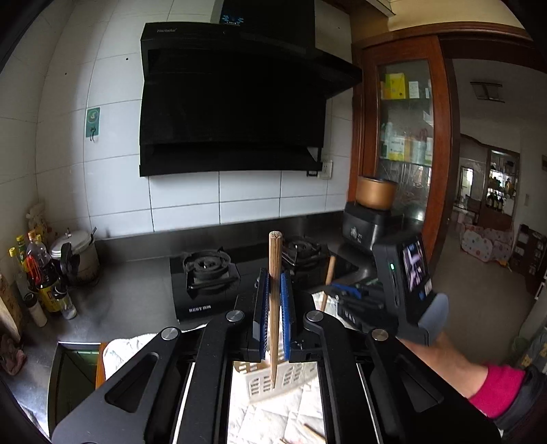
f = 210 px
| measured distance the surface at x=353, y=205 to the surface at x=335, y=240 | 23.6 centimeters |
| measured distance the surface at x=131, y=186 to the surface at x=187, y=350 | 94.6 centimeters |
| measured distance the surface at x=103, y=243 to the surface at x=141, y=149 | 46.4 centimeters |
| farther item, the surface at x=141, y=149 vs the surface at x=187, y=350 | The surface at x=141, y=149 |
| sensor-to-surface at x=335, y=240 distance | 115.7 centimeters |
